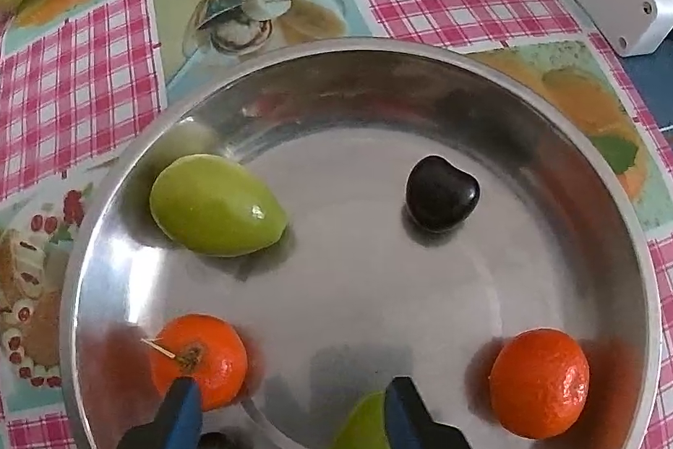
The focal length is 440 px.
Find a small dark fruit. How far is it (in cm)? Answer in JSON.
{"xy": [442, 193], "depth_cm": 16.3}
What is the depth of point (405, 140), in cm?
18.9
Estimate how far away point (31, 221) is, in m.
0.217
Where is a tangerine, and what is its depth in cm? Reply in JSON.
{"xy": [538, 379], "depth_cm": 13.3}
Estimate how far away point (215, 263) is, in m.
0.193
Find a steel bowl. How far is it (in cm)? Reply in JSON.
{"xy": [357, 301], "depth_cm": 18.2}
